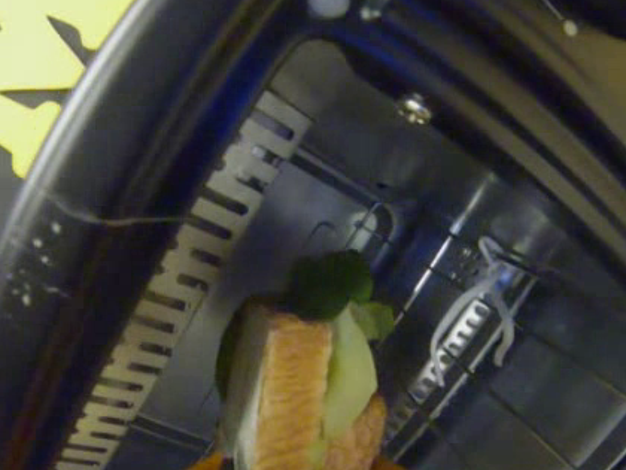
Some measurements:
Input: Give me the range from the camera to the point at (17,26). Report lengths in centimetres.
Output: 49.2 centimeters.
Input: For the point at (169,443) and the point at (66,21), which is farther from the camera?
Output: The point at (66,21).
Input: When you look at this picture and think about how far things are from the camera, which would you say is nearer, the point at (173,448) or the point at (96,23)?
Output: The point at (173,448).
